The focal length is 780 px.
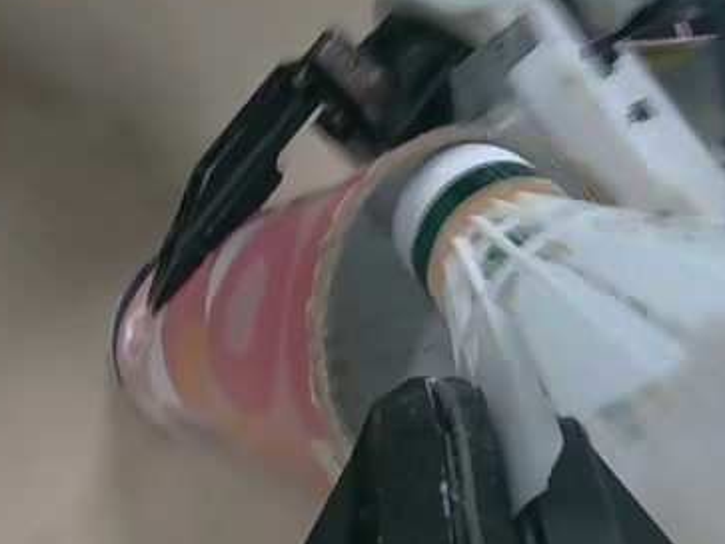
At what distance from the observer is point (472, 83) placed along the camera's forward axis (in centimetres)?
19.3

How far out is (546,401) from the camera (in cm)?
7.6

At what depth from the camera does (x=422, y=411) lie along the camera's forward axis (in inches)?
2.98

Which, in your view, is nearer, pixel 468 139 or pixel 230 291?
pixel 468 139

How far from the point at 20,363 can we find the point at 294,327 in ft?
0.393

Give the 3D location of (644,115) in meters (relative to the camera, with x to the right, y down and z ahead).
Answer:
(0.063, -0.035, 0.175)

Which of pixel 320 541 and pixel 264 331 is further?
pixel 264 331

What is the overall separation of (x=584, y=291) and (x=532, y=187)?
0.085 ft

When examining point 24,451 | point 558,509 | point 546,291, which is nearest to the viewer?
point 558,509

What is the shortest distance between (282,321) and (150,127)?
16.6 cm

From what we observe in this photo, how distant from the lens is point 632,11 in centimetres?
21.6

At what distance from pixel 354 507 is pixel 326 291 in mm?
49

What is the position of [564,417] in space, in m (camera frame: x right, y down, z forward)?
(0.020, 0.014, 0.075)

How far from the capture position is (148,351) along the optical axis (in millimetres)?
202

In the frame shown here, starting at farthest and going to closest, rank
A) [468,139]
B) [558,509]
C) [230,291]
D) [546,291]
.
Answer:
1. [230,291]
2. [468,139]
3. [546,291]
4. [558,509]

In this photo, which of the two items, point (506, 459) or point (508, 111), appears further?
point (508, 111)

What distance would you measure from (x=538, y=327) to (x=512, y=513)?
0.023 m

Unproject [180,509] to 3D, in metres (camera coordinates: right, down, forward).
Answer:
(-0.052, 0.067, 0.221)

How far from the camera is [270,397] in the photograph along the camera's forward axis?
13.4 cm

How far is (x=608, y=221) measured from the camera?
92 mm

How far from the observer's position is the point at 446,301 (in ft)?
0.325

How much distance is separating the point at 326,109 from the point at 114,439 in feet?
0.352

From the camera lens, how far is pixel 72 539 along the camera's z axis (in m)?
0.199
